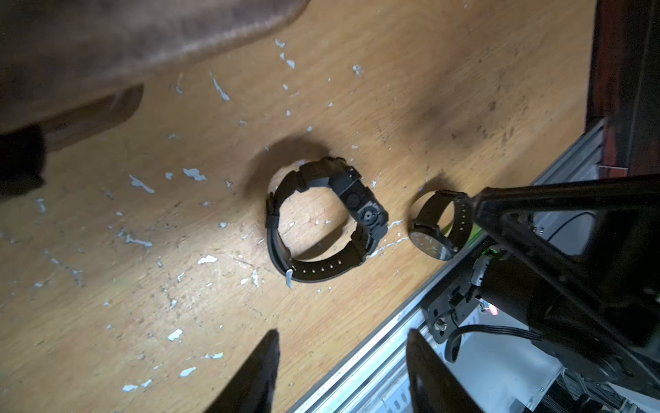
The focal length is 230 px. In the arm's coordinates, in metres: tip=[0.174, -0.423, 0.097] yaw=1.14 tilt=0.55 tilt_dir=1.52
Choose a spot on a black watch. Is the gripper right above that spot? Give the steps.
Black watch: pixel (438, 245)
Where the gripper would land: (289, 270)
Error right in the picture ≈ 0.125 m
Error up in the picture ≈ -0.007 m (as if seen from straight overhead; perspective puts the point's pixel above the landing spot)
Picture right, in the arm's axes = (cos(yaw), sin(yaw)) = (cos(1.14), sin(1.14)) = (0.418, 0.909)
Picture up, in the arm's axes = (-sin(yaw), cos(yaw)) = (-0.909, 0.418)
Move = error right × picture right + error up × picture up = 0.125 × (0.418, 0.909) + (-0.007) × (-0.909, 0.418) = (0.059, 0.111) m
Target = tip + move = (0.174, -0.423) + (0.059, 0.111) = (0.233, -0.312) m
Length of the move = √(0.059² + 0.111²) = 0.126 m
Lined up (within 0.02 m)? 0.126 ≥ 0.02, so no
